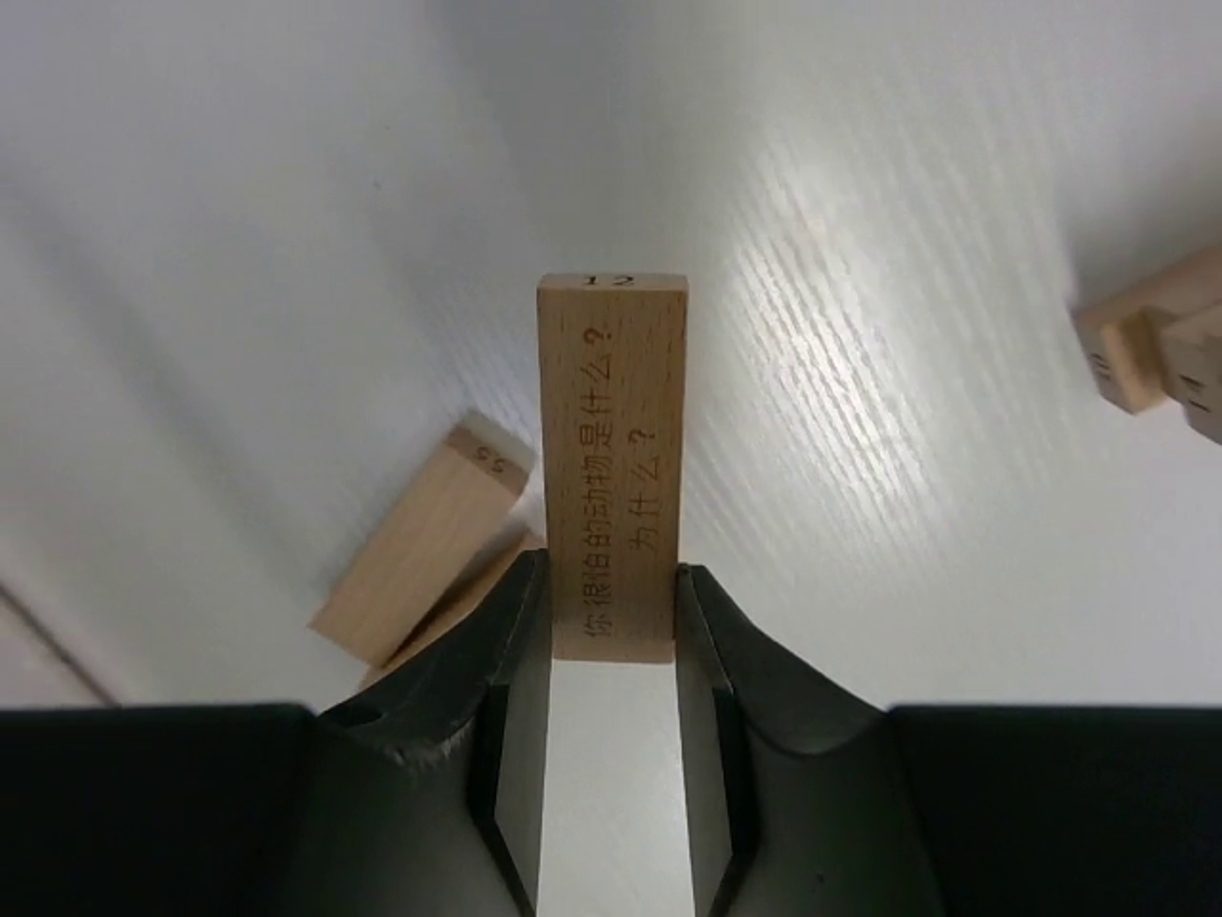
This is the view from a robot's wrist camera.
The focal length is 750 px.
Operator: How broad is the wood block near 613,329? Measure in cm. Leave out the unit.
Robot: 2.4
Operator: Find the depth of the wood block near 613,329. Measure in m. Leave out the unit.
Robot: 0.122
